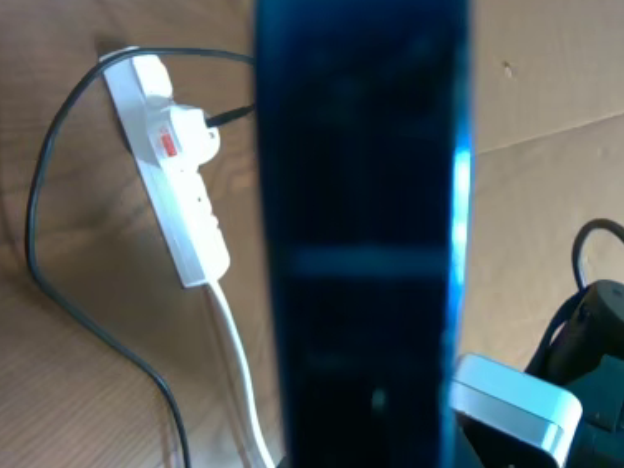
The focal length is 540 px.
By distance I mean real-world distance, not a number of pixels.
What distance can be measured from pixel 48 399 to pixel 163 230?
0.602ft

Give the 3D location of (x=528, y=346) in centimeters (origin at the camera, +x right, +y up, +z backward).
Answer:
(36.7, -19.2, -87.4)

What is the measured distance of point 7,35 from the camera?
373 mm

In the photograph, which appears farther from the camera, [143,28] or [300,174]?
[143,28]

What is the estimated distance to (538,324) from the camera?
33.81 inches

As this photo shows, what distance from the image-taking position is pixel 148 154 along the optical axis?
0.466 m

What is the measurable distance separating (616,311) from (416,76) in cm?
23.1

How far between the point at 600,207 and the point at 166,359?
0.676m

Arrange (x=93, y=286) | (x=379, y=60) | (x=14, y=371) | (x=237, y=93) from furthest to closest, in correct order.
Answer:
1. (x=237, y=93)
2. (x=93, y=286)
3. (x=14, y=371)
4. (x=379, y=60)

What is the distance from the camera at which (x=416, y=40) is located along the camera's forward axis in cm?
4.4

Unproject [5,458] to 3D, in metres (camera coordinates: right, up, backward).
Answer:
(-0.153, -0.114, -0.298)

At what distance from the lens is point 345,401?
2.08 inches

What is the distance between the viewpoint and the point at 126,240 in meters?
0.437

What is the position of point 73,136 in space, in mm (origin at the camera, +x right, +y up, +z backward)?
(-169, 70, -411)

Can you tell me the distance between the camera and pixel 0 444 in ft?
0.978

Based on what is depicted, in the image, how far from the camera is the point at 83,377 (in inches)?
14.21

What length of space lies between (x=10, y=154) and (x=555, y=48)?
715 mm

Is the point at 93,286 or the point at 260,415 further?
the point at 260,415

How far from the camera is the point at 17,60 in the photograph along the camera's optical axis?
0.377 m

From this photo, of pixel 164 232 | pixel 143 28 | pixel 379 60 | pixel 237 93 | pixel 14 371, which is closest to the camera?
pixel 379 60

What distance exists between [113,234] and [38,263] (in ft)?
0.255

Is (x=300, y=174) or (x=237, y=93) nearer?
(x=300, y=174)

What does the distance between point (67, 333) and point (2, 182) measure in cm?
9.8
